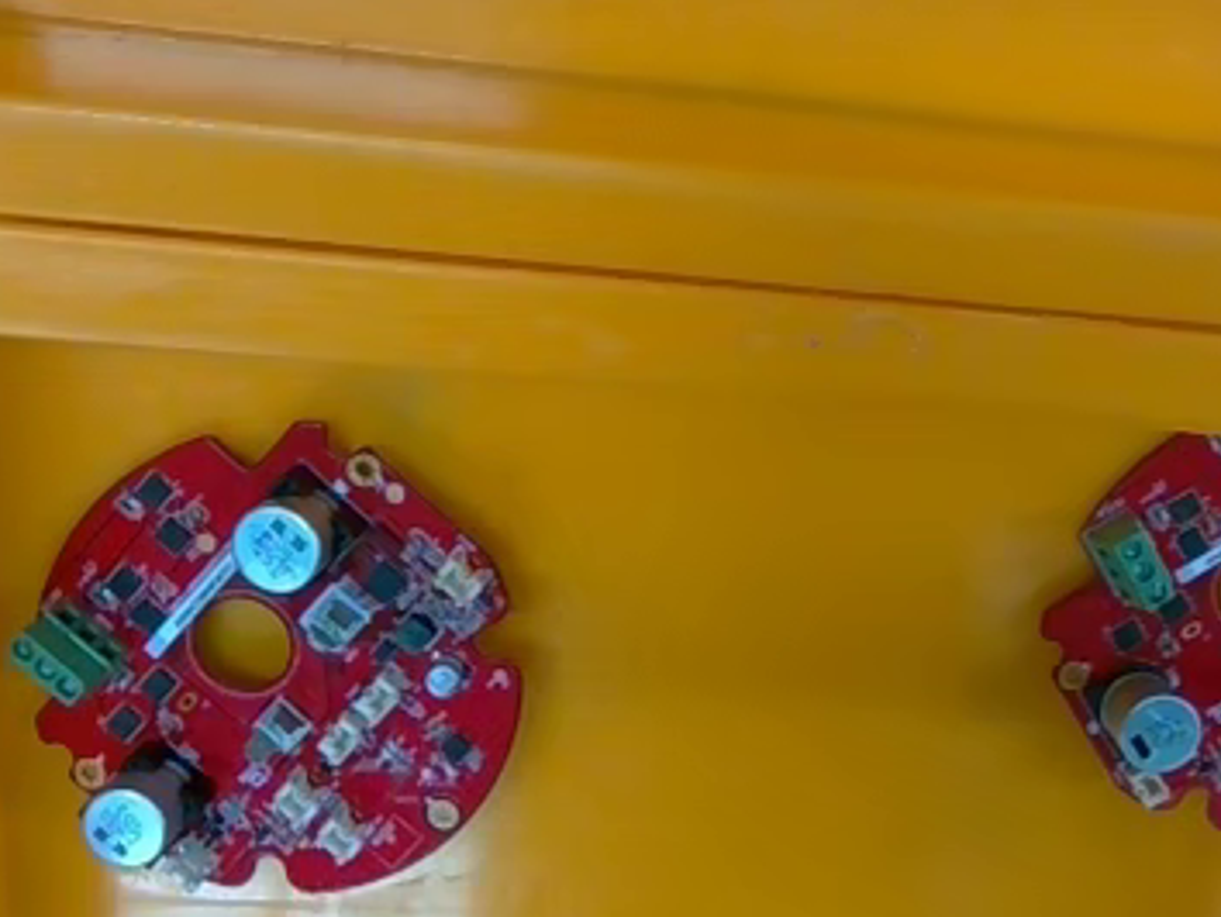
(1) To remove the green connector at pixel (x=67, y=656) from the shot by discarding one half, right or left, which half goes?
Solution: left
(2) Suppose the green connector gets bumped leftward in the photo. Does that move it toward the centre?
Solution: no
